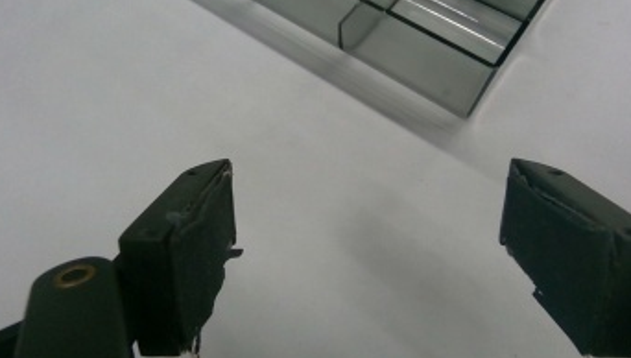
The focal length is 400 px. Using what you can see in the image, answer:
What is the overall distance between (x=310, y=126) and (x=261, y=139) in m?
0.022

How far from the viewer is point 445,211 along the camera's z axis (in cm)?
15.3

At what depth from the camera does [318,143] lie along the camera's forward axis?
16.8cm

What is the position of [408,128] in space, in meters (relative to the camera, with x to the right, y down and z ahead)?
(0.040, -0.021, 0.167)

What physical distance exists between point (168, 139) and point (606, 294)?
15.9cm

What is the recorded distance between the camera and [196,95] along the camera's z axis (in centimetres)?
18.1

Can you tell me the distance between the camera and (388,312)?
0.463 ft

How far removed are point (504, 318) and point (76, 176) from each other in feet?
0.573

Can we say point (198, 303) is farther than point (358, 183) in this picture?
No

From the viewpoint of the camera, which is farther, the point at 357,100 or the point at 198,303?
the point at 357,100

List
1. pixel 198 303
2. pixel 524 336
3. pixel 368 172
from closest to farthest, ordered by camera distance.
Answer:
pixel 198 303
pixel 524 336
pixel 368 172

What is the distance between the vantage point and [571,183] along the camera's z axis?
0.080m

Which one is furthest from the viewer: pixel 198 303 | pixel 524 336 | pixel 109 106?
pixel 109 106

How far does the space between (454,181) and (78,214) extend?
15.0 cm

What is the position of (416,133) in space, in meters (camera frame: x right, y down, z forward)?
(0.042, -0.019, 0.166)

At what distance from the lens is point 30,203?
0.548 feet

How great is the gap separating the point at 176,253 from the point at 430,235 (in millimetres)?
106

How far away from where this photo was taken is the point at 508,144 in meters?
0.161

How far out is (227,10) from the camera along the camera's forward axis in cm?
19.9

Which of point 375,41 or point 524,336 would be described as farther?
point 375,41

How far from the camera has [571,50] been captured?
176 millimetres

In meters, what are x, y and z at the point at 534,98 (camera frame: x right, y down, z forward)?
(0.095, -0.035, 0.168)

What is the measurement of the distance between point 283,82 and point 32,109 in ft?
0.371
